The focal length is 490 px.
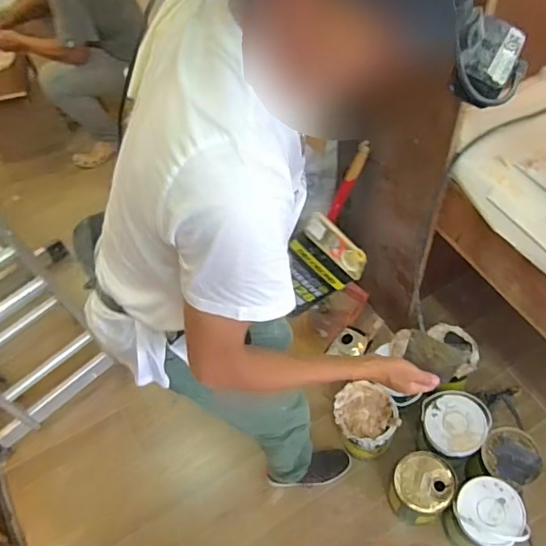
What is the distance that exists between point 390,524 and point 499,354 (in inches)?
28.85

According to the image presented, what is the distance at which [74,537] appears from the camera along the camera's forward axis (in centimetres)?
147.3

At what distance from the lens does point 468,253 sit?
116.2 centimetres

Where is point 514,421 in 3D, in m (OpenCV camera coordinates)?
(0.794, 0.486, 1.491)

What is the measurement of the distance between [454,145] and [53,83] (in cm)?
174.4

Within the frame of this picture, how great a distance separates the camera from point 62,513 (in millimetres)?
1514

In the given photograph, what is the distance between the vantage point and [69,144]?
8.517 feet

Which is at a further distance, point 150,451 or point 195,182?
point 150,451

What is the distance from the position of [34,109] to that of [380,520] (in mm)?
2323

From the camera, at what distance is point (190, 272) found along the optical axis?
560 mm

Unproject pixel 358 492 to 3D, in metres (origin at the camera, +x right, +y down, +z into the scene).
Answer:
(0.260, 0.670, 1.401)

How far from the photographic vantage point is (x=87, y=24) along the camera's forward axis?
6.708 feet

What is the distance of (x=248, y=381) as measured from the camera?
0.662 metres

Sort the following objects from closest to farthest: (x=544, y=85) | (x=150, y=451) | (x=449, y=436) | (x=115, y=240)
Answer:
1. (x=115, y=240)
2. (x=544, y=85)
3. (x=449, y=436)
4. (x=150, y=451)

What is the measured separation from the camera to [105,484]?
157.5 cm

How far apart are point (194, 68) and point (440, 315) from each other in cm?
150.3

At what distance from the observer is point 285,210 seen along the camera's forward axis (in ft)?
1.761

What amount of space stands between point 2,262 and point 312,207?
1131 millimetres

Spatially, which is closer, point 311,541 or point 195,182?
point 195,182

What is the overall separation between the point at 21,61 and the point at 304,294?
198.6 centimetres

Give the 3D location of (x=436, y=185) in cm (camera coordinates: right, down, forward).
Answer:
(38.8, -20.4, 115.3)

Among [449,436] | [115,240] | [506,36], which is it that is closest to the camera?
[506,36]

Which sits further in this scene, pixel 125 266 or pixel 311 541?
pixel 311 541
